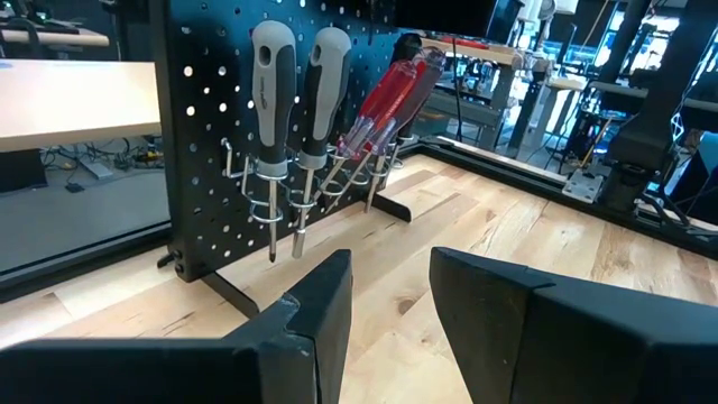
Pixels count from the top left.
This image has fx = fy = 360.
Operator: How far into the scene is pixel x=672, y=218, counting from the camera (millimetres)? Digits only.
Robot: 596
Operator: Tell me the distance from the viewpoint to pixel x=522, y=64. I need it in millimetres. Digits only.
Robot: 2019
Operator: What depth would a depth sensor at the camera report for pixel x=514, y=285 (millimetres)? Digits only.
Robot: 65
Operator: Which sits further from the lens, pixel x=184, y=302 or pixel x=19, y=113?
Robot: pixel x=19, y=113
Operator: Where along the depth axis is pixel x=594, y=278, counting from the camera (millimetres)? Digits only.
Robot: 441
Operator: distance from camera to pixel x=445, y=300 (millimetres)? Digits only.
Robot: 92
